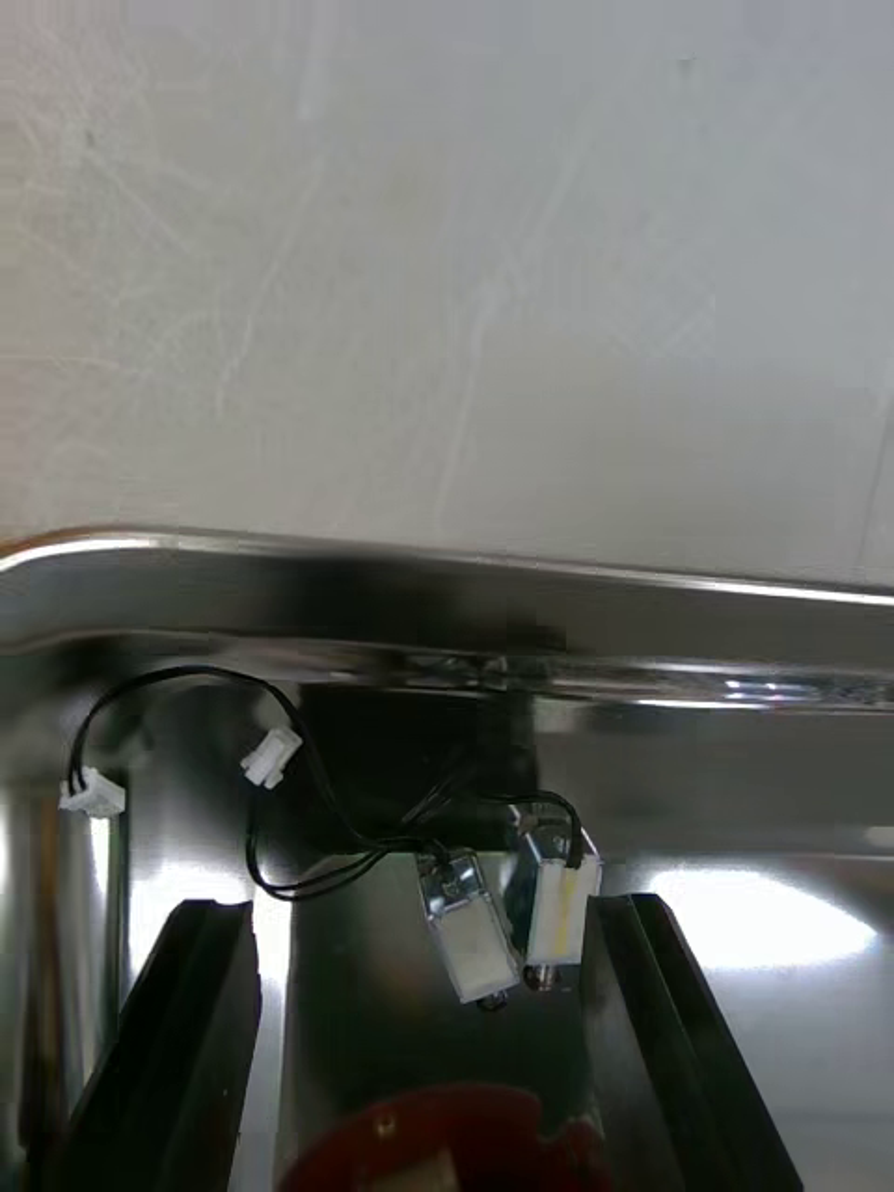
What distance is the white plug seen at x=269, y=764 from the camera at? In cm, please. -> 12.0 cm
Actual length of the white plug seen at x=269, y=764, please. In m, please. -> 0.011 m
